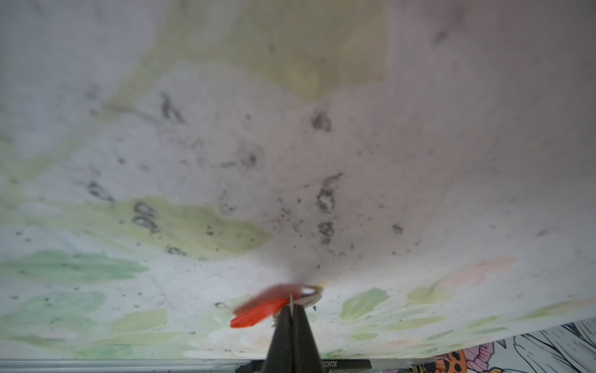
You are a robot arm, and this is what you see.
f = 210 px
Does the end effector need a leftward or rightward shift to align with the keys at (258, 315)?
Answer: Left, judging by the image.
